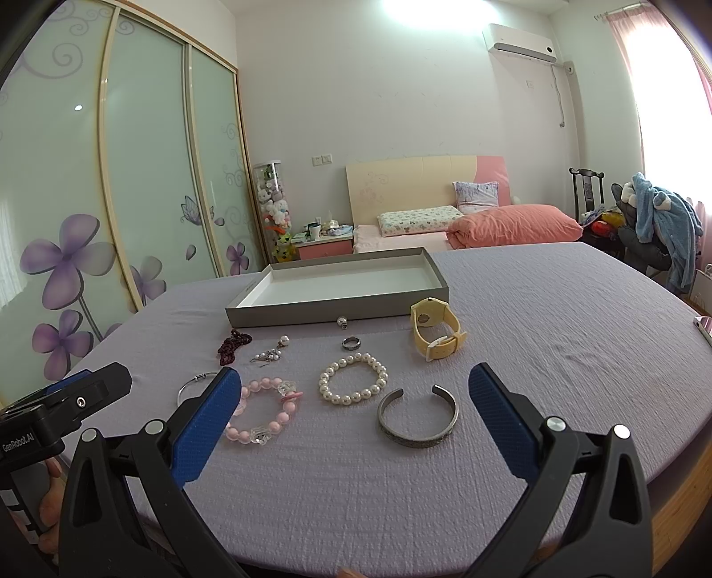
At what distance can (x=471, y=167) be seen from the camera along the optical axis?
7.004 ft

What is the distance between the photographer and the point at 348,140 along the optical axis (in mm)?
2166

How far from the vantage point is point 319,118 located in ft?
6.843

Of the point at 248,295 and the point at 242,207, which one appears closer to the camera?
the point at 248,295

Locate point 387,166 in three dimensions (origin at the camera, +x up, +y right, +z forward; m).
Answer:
(1.050, 0.276, 2.183)

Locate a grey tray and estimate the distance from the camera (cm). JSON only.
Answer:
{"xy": [311, 313], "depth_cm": 37.2}

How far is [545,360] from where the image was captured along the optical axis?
230mm

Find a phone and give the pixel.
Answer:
[703,327]

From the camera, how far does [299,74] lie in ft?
6.270

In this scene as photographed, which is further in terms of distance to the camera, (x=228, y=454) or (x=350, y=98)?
(x=350, y=98)

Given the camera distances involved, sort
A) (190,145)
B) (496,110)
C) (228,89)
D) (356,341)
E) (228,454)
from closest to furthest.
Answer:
1. (228,454)
2. (356,341)
3. (190,145)
4. (228,89)
5. (496,110)

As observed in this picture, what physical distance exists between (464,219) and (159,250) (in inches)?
63.28

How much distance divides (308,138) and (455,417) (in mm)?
2492

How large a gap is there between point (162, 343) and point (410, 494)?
43.4 cm

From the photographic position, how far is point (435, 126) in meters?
2.075

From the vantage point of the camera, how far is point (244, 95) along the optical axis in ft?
6.491

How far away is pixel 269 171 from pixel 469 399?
235.2 centimetres

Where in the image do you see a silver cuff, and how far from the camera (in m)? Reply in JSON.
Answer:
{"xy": [418, 422], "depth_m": 0.202}

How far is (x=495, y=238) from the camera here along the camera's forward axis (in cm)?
115.2

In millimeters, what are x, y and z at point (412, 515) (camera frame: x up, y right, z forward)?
(-145, 36, 127)
